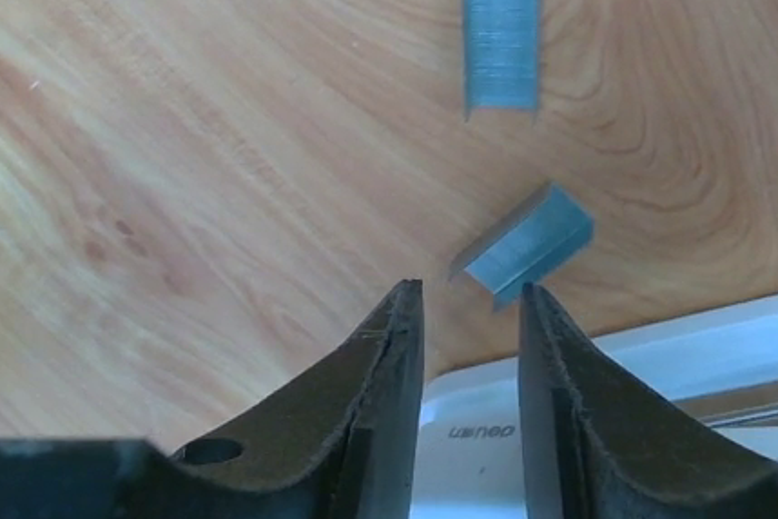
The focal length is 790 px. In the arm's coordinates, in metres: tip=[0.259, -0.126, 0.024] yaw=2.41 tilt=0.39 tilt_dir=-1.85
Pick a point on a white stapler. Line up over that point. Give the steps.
White stapler: pixel (709, 376)
Going straight down, the gripper lands at: (484, 256)
Offset right in the picture ≈ 0.049 m
Offset up in the picture ≈ -0.018 m
Picture right, in the arm's axes = (cos(yaw), sin(yaw)) = (cos(2.41), sin(2.41)) = (-0.744, 0.668)
Picture up, in the arm's axes = (-sin(yaw), cos(yaw)) = (-0.668, -0.744)
Move = offset right · picture right + offset up · picture up = 0.049 · (-0.744, 0.668) + (-0.018) · (-0.668, -0.744) = (-0.024, 0.046) m
Target = tip + move = (0.259, -0.126) + (-0.024, 0.046) = (0.235, -0.080) m
Distance to move = √((-0.024)² + 0.046²) = 0.052 m
Already lined up (within 0.02 m)? 0.052 ≥ 0.02, so no
